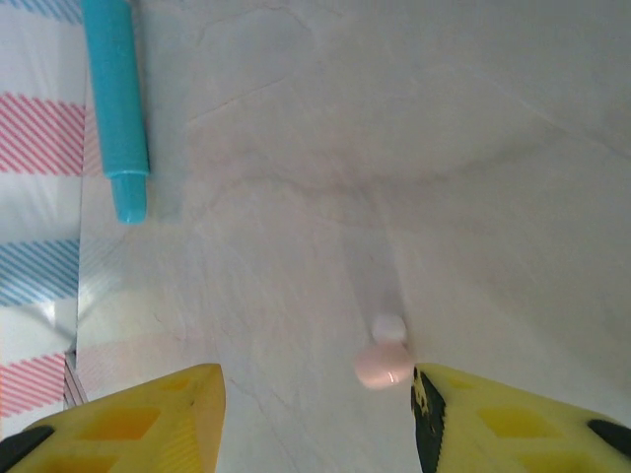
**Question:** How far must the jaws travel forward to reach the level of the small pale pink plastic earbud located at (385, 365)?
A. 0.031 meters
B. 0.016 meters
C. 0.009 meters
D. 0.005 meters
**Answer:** A.

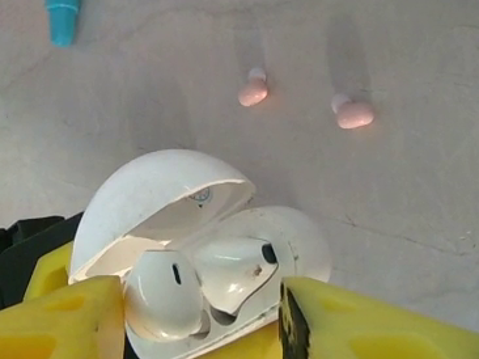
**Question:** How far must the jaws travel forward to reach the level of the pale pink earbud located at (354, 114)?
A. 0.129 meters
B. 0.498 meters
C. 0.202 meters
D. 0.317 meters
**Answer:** C.

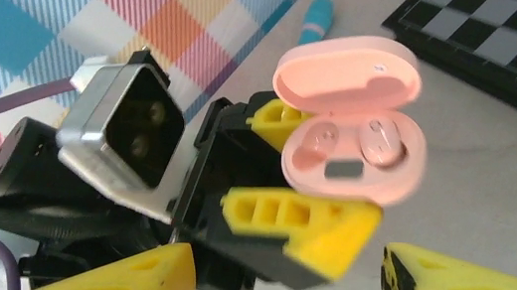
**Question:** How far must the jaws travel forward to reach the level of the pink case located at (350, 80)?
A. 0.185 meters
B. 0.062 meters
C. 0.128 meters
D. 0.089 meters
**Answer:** D.

